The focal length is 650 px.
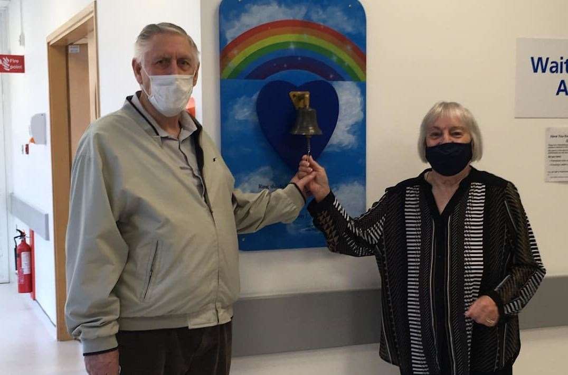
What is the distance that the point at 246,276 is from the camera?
2260 mm

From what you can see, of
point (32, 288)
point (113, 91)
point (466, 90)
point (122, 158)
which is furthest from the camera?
point (32, 288)

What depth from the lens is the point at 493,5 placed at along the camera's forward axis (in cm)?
254

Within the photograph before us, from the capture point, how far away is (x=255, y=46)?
2199 millimetres

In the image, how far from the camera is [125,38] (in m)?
3.01

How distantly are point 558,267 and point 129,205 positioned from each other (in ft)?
6.01

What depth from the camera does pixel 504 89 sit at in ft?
8.43

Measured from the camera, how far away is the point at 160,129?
185 centimetres

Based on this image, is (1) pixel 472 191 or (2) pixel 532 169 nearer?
(1) pixel 472 191

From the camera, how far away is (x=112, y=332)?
1703 mm

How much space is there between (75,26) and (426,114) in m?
2.61

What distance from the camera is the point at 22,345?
4.74 meters

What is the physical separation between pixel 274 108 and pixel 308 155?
197 mm

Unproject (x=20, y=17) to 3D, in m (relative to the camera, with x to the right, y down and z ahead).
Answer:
(-2.48, -1.60, 6.13)

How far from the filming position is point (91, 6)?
3547 mm

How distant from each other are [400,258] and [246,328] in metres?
0.58

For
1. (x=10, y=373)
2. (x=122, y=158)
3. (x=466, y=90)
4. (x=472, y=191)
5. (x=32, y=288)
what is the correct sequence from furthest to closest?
1. (x=32, y=288)
2. (x=10, y=373)
3. (x=466, y=90)
4. (x=472, y=191)
5. (x=122, y=158)

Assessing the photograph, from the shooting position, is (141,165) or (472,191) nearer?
(141,165)

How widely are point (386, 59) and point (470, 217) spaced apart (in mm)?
693

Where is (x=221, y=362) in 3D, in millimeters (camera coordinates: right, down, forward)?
(-184, 519, 1935)

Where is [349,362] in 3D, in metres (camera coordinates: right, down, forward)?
(0.24, 0.65, 2.41)

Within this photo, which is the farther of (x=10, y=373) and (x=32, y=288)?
(x=32, y=288)

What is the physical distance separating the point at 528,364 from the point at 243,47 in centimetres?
170
